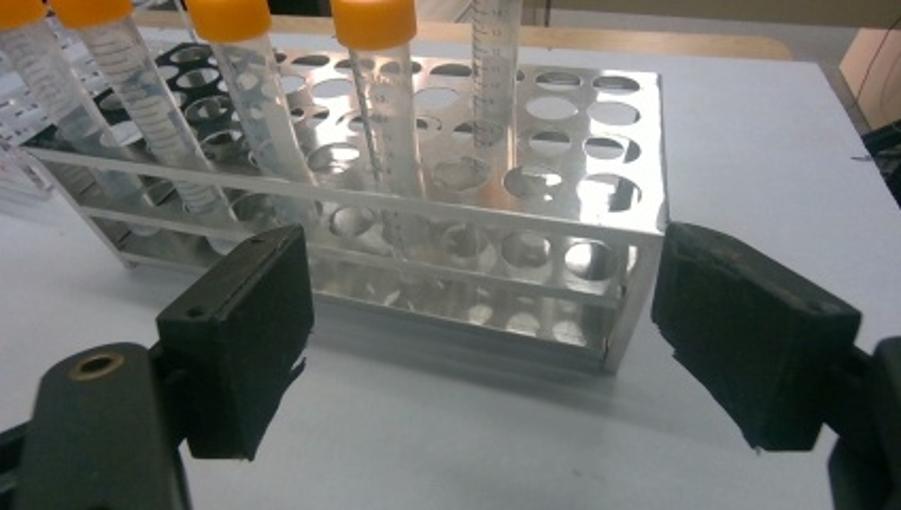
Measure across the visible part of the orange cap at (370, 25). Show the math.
Actual size ≈ 1.9 cm
Edges: (336, 25), (415, 25)
Size in pixels = 415 − 336 = 79 px
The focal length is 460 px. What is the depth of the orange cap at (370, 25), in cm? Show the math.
Distance = focal length × actual size / size in pixels = 460 × 1.9 / 79 = 11.1 cm
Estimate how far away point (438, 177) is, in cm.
15.0
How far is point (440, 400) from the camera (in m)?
0.174
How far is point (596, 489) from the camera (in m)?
0.149
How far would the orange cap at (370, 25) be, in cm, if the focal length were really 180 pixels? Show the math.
Distance = focal length × actual size / size in pixels = 180 × 1.9 / 79 = 4.3 cm
